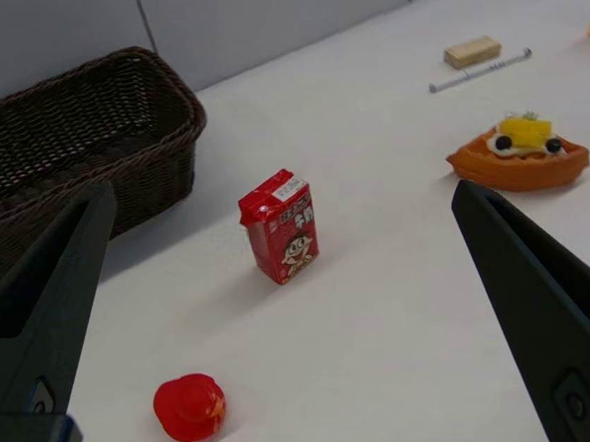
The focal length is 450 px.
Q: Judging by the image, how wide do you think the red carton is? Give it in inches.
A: Approx. 2.2 inches.
